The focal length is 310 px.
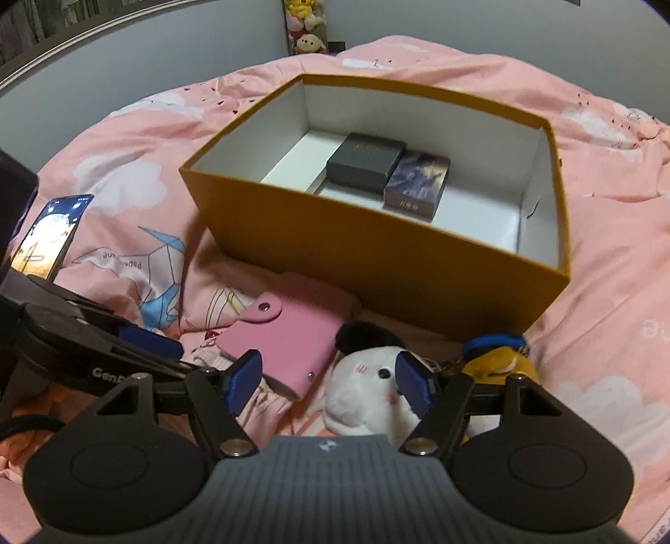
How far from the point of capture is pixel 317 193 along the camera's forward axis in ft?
1.151

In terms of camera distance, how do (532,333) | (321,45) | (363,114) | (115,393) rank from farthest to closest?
1. (321,45)
2. (363,114)
3. (532,333)
4. (115,393)

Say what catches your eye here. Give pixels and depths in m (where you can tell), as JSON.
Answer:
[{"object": "lit phone", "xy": [50, 234]}, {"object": "blue cap", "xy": [494, 342], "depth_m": 0.173}, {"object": "pink snap wallet", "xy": [284, 339], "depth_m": 0.232}, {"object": "dark grey box", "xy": [364, 163], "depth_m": 0.328}, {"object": "purple box", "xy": [414, 184], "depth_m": 0.318}, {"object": "open orange box", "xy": [377, 250], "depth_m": 0.198}]

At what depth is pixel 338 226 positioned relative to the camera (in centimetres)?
19.6

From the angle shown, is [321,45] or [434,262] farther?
[321,45]

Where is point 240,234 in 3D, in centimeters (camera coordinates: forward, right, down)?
(26.7, -7.8, -4.2)

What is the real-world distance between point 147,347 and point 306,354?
0.387 feet

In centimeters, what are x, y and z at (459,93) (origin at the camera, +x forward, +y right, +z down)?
(26.1, 13.5, -19.6)

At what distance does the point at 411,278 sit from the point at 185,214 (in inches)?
8.50

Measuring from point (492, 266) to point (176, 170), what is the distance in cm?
31.0

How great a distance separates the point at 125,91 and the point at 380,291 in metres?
1.426

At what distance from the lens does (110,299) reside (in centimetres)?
21.3

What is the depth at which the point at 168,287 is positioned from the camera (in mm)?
262

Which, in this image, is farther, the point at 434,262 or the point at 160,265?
the point at 160,265

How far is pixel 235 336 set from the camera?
23.5cm

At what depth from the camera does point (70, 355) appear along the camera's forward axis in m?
0.091

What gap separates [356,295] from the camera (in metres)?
0.256

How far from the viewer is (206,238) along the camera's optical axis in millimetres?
307
